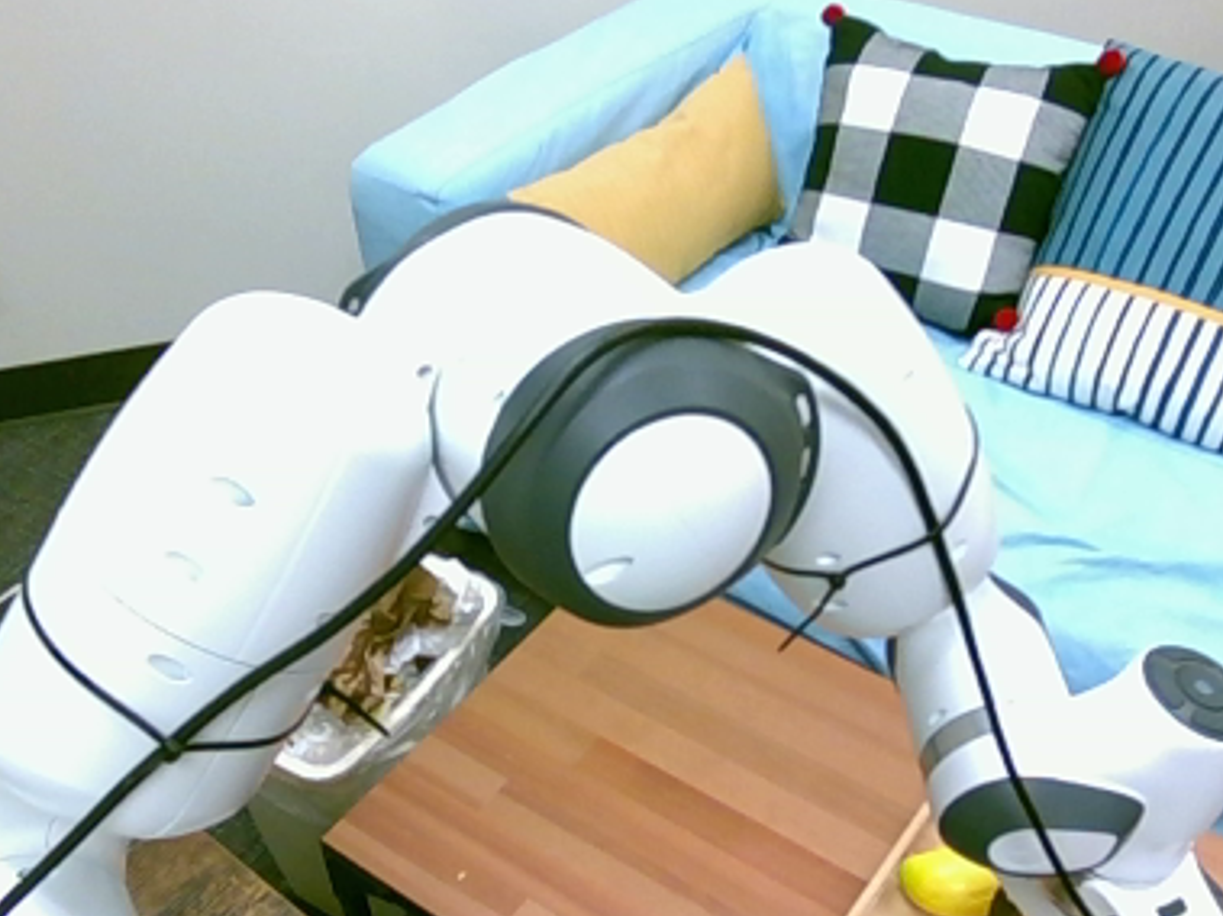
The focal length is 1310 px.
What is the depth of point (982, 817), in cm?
72.3
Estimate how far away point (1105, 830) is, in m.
0.71
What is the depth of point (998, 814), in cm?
71.8
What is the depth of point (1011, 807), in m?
0.71
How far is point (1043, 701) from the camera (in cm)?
74.7
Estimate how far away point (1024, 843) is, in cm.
71.8
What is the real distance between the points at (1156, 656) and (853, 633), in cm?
26.1
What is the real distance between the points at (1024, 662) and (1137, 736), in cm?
8.1
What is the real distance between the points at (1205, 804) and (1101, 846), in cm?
6.6
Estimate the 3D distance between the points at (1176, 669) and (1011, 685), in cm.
8.7
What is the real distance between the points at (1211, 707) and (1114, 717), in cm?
5.0
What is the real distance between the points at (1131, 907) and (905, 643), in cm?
34.0
